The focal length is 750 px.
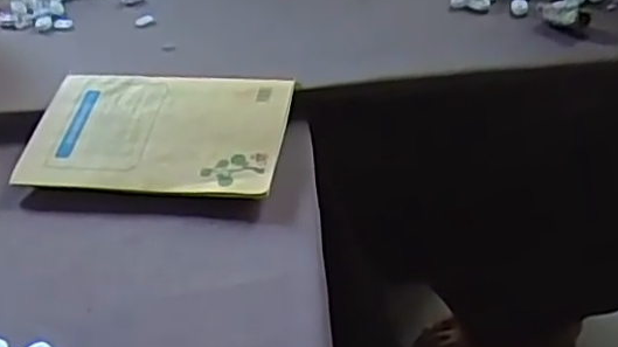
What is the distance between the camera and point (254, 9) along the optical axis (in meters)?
0.940

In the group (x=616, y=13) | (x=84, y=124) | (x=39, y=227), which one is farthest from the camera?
(x=616, y=13)

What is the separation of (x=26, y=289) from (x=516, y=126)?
0.456m

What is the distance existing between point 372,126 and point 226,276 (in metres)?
0.242

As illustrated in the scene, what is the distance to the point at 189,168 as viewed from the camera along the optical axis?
58.5 cm

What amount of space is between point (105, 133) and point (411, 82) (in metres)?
0.264

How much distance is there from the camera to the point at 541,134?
2.385 ft

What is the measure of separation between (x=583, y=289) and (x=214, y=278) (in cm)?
52.9

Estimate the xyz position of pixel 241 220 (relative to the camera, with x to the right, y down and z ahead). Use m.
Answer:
(-0.050, 0.034, 0.554)

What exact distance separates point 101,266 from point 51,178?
0.106 metres

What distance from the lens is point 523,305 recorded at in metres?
0.890

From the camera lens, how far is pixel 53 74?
0.789 metres

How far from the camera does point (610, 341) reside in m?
1.040

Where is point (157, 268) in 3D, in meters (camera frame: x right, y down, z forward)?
(-0.106, 0.066, 0.519)

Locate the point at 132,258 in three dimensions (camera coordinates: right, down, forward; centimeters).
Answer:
(-12.6, 6.1, 53.1)

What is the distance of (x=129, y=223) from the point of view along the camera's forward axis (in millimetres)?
560

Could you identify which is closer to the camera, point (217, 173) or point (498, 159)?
point (217, 173)

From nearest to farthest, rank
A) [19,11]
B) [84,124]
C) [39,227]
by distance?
[39,227]
[84,124]
[19,11]

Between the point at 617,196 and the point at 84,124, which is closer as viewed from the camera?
the point at 84,124

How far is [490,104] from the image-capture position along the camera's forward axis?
0.693 metres

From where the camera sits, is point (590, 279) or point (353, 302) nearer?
point (590, 279)

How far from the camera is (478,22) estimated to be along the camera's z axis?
0.736m

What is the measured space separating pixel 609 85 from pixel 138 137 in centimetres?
41.4
